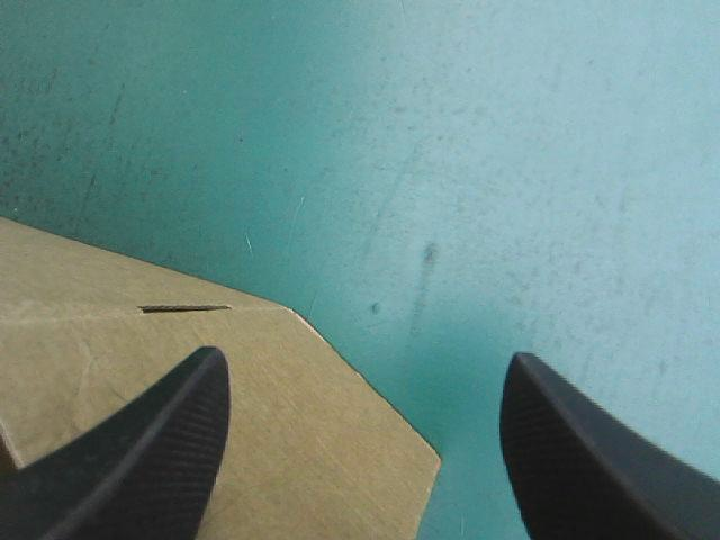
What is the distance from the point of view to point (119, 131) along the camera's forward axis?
0.313 meters

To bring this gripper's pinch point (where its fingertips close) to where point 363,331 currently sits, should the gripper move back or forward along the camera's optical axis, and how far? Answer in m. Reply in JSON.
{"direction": "forward", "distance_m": 0.151}

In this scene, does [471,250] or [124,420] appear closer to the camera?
[124,420]

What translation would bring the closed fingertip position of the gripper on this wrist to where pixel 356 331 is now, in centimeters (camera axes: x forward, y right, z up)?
(15.1, -0.3, -1.1)

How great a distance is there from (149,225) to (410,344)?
0.154m

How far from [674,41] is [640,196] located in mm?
75

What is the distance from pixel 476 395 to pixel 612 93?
15.5 cm

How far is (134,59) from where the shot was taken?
0.317 metres

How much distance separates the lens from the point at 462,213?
0.271 metres

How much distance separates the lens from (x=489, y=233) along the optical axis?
0.267 meters

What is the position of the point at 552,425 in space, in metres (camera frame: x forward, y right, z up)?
(0.094, 0.033, -0.031)

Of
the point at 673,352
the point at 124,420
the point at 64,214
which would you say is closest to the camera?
the point at 124,420

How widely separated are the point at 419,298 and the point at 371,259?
1.20 inches

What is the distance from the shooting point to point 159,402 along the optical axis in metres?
0.093

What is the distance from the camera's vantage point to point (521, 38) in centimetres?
27.5

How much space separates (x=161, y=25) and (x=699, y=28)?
276 millimetres

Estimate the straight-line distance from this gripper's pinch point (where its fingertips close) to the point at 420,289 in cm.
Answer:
15.1

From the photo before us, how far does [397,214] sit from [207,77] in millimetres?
132

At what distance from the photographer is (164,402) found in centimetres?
9.3

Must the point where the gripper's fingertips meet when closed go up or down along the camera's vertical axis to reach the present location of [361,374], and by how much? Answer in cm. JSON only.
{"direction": "down", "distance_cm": 3.1}

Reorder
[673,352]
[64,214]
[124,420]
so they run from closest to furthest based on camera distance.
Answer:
[124,420] < [673,352] < [64,214]

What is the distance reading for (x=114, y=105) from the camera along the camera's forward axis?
1.037ft

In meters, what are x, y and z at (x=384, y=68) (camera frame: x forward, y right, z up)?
(0.288, 0.013, 0.091)

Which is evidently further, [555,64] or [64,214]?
[64,214]

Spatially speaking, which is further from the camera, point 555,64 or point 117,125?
point 117,125

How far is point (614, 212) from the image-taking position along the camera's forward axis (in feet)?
0.845

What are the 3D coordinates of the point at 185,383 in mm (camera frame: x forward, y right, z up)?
(100, -31, -25)
